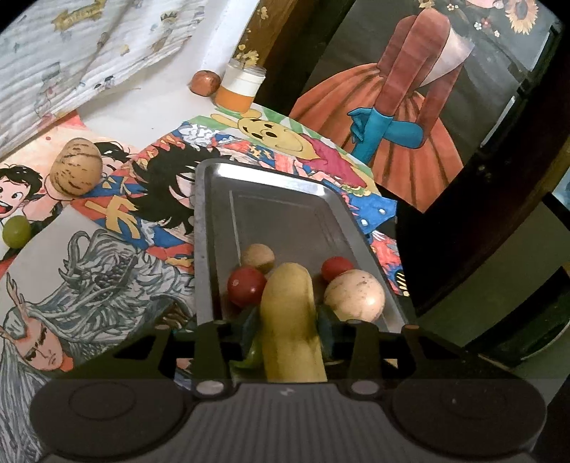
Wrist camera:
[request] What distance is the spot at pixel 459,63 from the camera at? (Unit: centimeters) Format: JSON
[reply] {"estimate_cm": 52.8}
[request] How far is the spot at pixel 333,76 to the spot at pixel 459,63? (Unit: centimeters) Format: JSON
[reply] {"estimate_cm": 41.0}
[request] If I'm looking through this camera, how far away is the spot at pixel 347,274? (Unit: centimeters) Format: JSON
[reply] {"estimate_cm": 21.7}
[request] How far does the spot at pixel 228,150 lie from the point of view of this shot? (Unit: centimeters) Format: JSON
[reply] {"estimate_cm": 35.5}
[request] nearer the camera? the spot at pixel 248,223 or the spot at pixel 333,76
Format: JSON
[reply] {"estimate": "spot at pixel 248,223"}
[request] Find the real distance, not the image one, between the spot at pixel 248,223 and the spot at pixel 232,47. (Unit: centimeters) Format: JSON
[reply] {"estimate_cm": 48.8}
